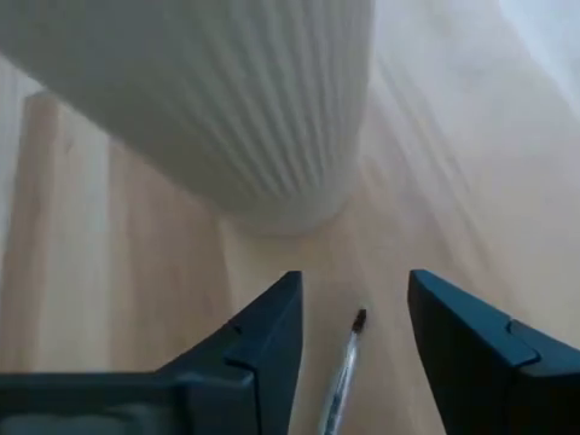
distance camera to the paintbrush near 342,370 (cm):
11.4
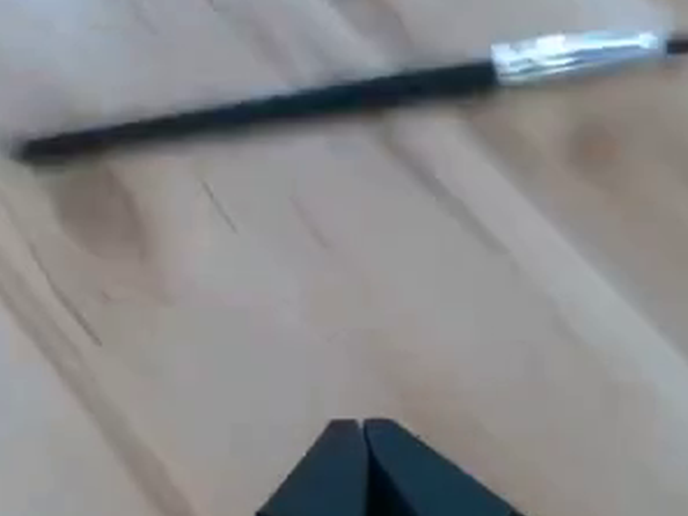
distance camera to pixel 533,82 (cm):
15.3
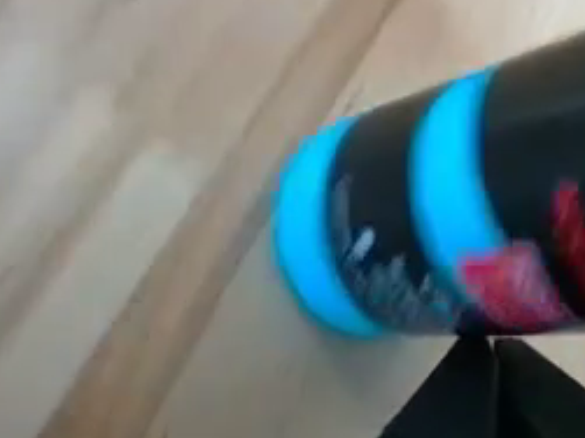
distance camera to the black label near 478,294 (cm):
8.3
